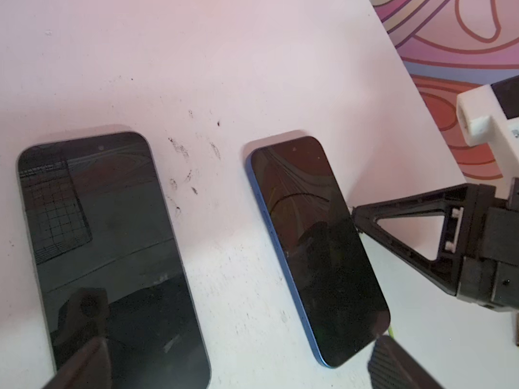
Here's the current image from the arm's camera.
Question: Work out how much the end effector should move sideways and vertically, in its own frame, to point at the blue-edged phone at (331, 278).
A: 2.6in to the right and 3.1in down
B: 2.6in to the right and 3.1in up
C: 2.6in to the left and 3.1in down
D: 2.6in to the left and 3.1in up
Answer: A: 2.6in to the right and 3.1in down

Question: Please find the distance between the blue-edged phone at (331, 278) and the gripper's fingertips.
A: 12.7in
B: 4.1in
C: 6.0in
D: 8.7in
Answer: C: 6.0in

